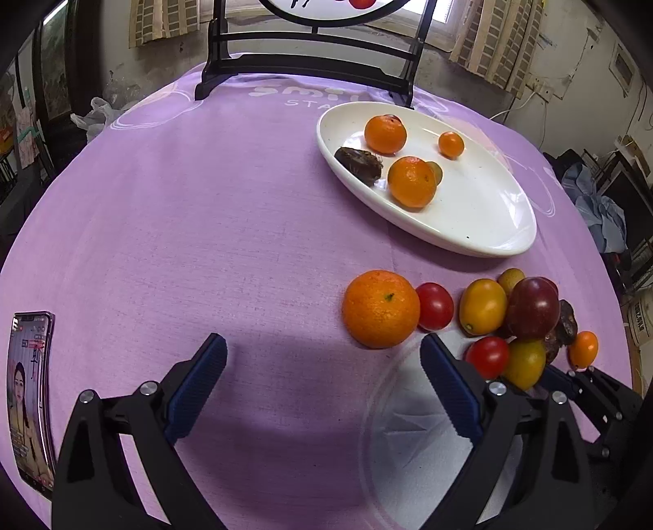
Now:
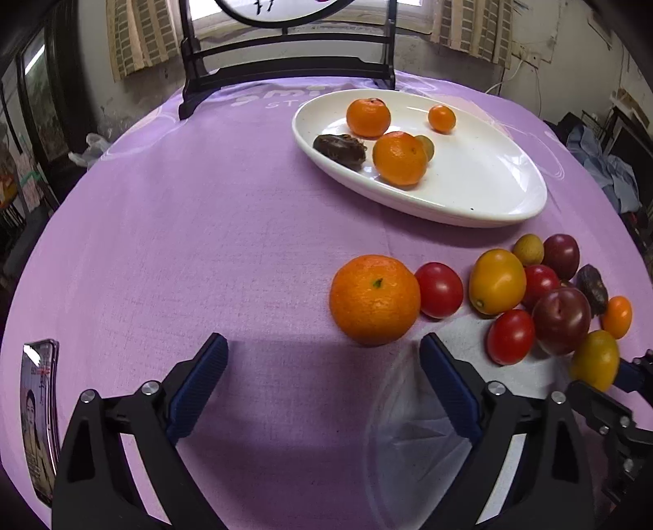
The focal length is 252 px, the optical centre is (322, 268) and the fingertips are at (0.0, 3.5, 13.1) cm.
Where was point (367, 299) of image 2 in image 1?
[380, 309]
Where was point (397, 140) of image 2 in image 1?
[414, 166]
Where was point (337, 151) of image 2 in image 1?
[358, 167]
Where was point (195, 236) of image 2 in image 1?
[211, 226]
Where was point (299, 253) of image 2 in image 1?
[313, 257]
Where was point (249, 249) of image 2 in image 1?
[267, 247]
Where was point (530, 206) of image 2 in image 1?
[519, 242]
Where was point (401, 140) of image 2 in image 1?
[417, 167]
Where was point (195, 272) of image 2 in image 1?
[211, 262]
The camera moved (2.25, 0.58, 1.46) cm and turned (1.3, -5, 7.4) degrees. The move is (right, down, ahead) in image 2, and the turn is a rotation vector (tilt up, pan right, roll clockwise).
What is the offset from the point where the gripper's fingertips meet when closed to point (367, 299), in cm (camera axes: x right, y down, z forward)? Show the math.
In image 1: (380, 309)
Lens distortion: small
Corrected for the turn = (380, 309) rotated by (-1.3, 5, -7.4) degrees = (409, 306)
Disparity in x = 409 - 367 = 42 px
Pixels from centre = 409 - 322 = 87 px
Depth = (focal length · move right - pixels from centre · move ahead) / disparity = (252 · 2.25 - 87 · 1.46) / 42 = (567 - 127.02) / 42 = 439.98 / 42 = 10.5 cm
Right of the camera = (x - centre x) · depth / focal length = (367 - 322) · 10.5 / 252 = 1.9 cm
Down from the camera = (y - centre y) · depth / focal length = (299 - 268) · 10.5 / 252 = 1.3 cm
From the fingertips = (right, down, depth) - fingertips = (1.9, 1.3, 10.5) - (0.0, 3.5, 13.1) = (1.9, -2.2, -2.6) cm
If I closed now, would that point be between the fingertips? no
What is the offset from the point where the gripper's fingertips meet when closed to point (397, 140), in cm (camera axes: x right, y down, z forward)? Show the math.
In image 1: (414, 166)
Lens distortion: noticeable, but triangulation still works here
Corrected for the turn = (414, 166) rotated by (-1.3, 5, -7.4) degrees = (425, 157)
Disparity in x = 425 - 397 = 28 px
Pixels from centre = 425 - 322 = 103 px
Depth = (focal length · move right - pixels from centre · move ahead) / disparity = (252 · 2.25 - 103 · 1.46) / 28 = (567 - 150.38) / 28 = 416.62 / 28 = 14.9 cm
Right of the camera ≈ 5.1 cm
Down from the camera ≈ -8.7 cm
From the fingertips = (right, down, depth) - fingertips = (5.1, -8.7, 14.9) - (0.0, 3.5, 13.1) = (5.1, -12.2, 1.8) cm
If I closed now, would that point be between the fingertips? no
